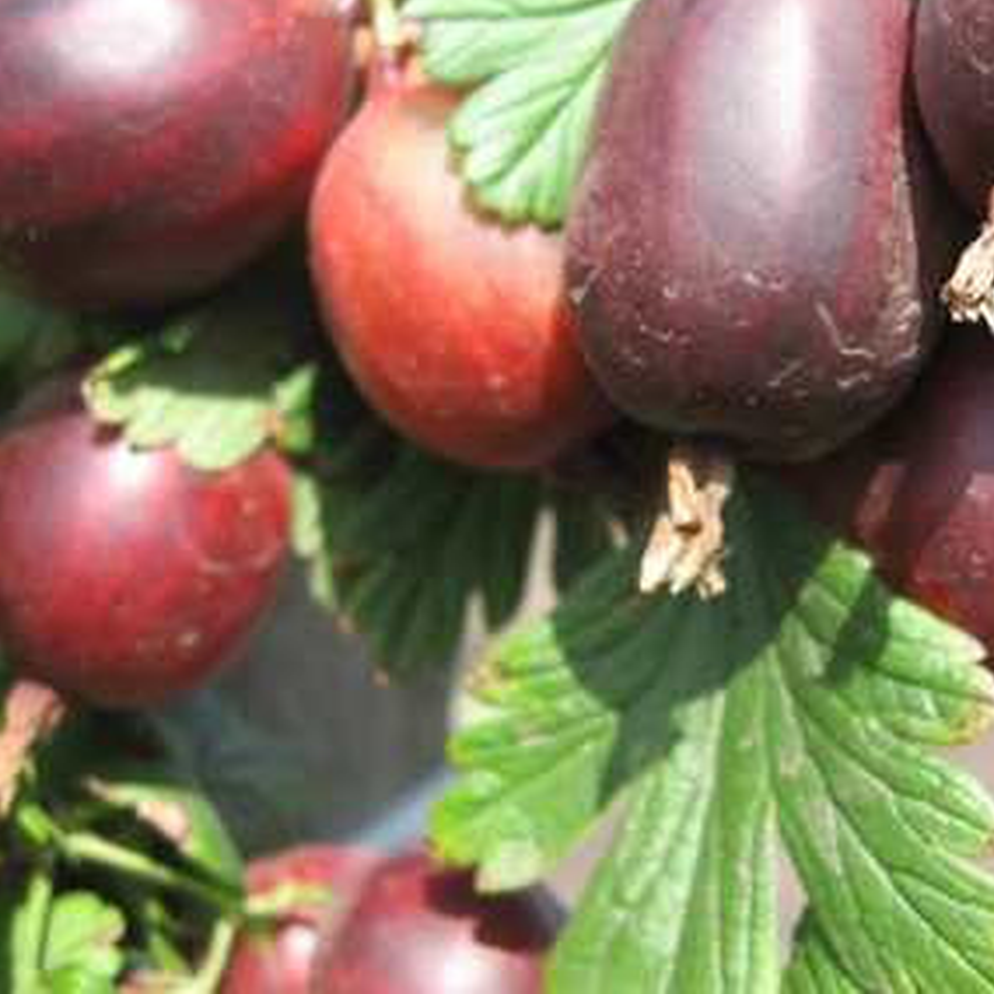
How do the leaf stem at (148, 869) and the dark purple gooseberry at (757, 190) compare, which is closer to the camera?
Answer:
The dark purple gooseberry
